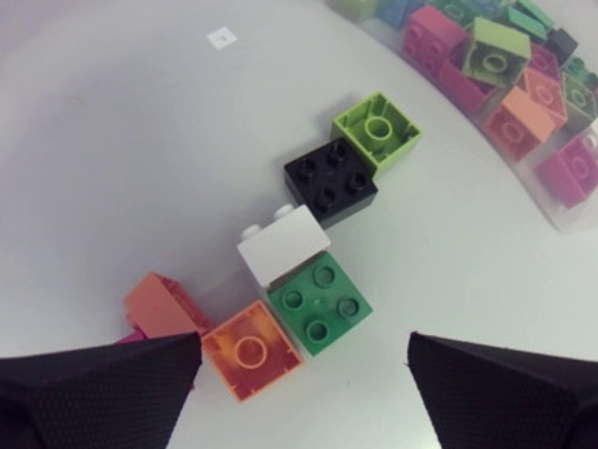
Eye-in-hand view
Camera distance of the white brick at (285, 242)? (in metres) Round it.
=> 0.13
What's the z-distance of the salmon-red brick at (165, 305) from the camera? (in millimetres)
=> 128
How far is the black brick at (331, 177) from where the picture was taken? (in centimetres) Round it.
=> 15
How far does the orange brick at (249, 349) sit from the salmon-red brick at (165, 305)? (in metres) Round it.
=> 0.04
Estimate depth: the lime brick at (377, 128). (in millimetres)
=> 162
